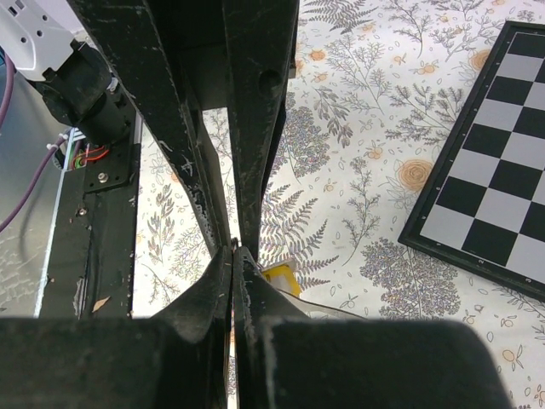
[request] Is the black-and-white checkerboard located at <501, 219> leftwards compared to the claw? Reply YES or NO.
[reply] NO.
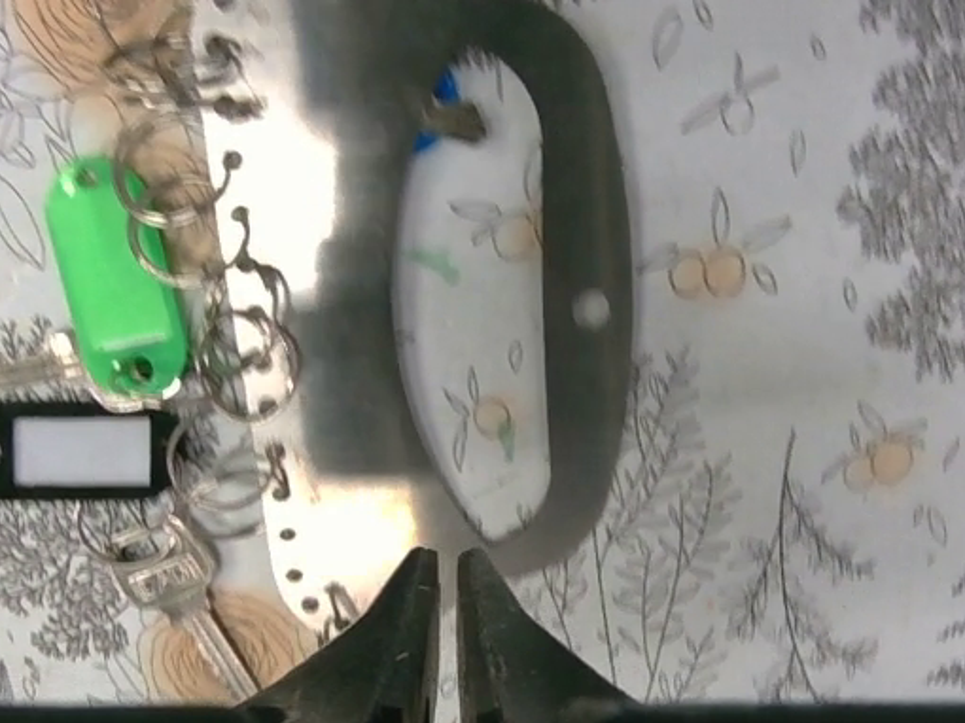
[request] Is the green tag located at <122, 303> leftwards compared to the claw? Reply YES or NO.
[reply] YES.
